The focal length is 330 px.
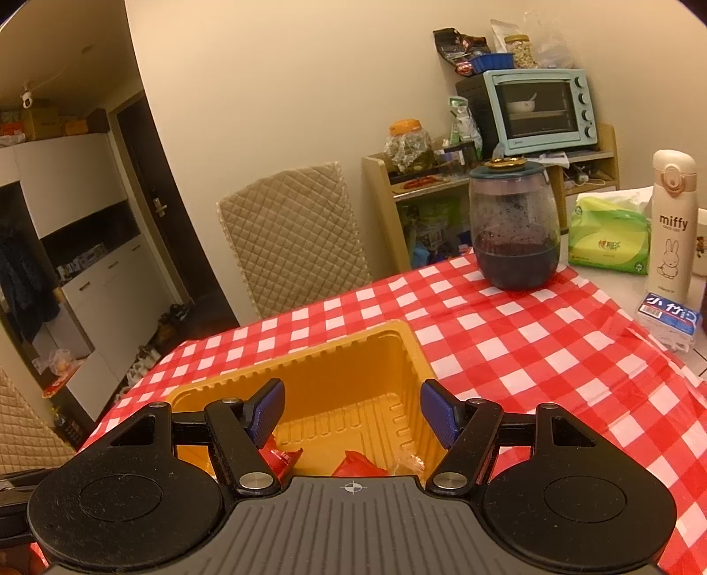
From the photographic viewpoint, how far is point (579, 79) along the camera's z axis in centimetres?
76.1

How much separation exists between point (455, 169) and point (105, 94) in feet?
10.370

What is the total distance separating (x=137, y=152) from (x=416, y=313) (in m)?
3.271

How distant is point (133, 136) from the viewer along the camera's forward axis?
2328 mm

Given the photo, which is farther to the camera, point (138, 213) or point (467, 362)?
point (138, 213)

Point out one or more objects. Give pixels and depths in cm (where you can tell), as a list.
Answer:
- green tissue pack [610, 235]: 36.4 cm
- lid [507, 170]: 35.8 cm
- small blue pack [670, 321]
- white Miffy bottle [672, 221]
- toaster oven [541, 109]: 86.9 cm

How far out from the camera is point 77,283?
1701 millimetres

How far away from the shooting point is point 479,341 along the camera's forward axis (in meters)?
0.352

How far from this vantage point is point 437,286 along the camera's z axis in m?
0.485

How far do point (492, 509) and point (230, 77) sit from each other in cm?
142.6

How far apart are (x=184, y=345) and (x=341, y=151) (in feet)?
3.077

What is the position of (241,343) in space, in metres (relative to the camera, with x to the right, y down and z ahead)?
(-0.182, 0.061, 0.518)

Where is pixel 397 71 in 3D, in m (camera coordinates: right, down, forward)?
(0.175, -0.908, 1.044)

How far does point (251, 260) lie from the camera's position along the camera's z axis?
1.080 m

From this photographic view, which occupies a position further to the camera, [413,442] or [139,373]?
[139,373]

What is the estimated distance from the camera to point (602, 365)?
10.00 inches

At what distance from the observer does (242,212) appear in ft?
3.360

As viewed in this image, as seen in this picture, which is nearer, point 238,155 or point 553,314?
point 553,314
